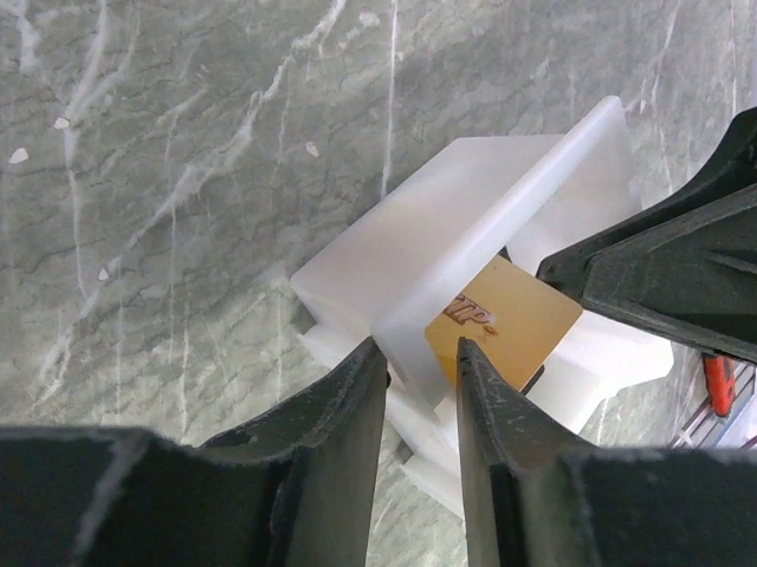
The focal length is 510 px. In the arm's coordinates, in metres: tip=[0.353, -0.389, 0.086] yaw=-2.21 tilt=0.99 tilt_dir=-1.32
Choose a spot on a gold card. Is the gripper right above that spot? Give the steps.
Gold card: pixel (509, 312)
Where the gripper would land: (348, 321)
Error right in the picture ≈ 0.034 m
Error up in the picture ≈ 0.005 m
Picture right, in the arm's axes = (cos(yaw), sin(yaw)) = (cos(-2.21), sin(-2.21)) = (-0.597, -0.803)
Picture up, in the arm's axes = (-sin(yaw), cos(yaw)) = (0.803, -0.597)
Move = error right × picture right + error up × picture up = 0.034 × (-0.597, -0.803) + 0.005 × (0.803, -0.597) = (-0.016, -0.030) m
Target = tip + move = (0.353, -0.389) + (-0.016, -0.030) = (0.337, -0.419) m
Length of the move = √((-0.016)² + (-0.030)²) = 0.034 m
Lined up (within 0.02 m)? 0.034 ≥ 0.02, so no
